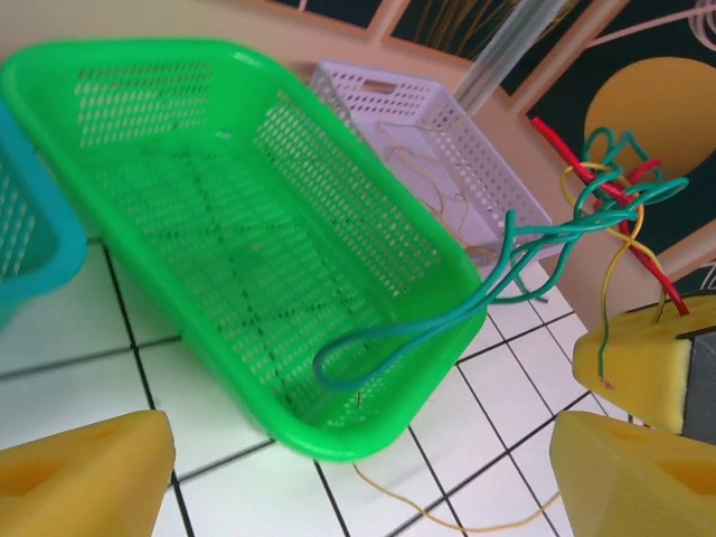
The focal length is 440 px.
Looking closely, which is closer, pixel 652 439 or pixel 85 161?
pixel 652 439

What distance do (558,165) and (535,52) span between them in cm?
19.1

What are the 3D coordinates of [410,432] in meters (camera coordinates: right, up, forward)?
(0.049, -0.146, 0.399)

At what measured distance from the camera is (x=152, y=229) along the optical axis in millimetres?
385

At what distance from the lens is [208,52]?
425 mm

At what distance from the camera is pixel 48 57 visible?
32.0 cm

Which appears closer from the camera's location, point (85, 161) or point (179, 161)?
point (85, 161)

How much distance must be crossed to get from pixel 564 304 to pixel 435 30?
456mm

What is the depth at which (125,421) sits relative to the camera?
0.08 metres

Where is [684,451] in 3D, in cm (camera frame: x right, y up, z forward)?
(5.4, -3.0, 7.2)

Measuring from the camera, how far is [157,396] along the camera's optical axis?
1.024 feet

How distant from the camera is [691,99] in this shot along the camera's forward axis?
1.897 feet

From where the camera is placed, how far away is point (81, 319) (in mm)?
317

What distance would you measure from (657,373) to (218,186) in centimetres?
40.8

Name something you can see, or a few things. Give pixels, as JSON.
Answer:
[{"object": "thin yellow strand", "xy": [465, 529]}]

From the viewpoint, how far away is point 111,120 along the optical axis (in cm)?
39.9

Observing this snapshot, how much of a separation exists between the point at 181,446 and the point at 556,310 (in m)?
0.54

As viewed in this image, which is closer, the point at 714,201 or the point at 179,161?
the point at 179,161
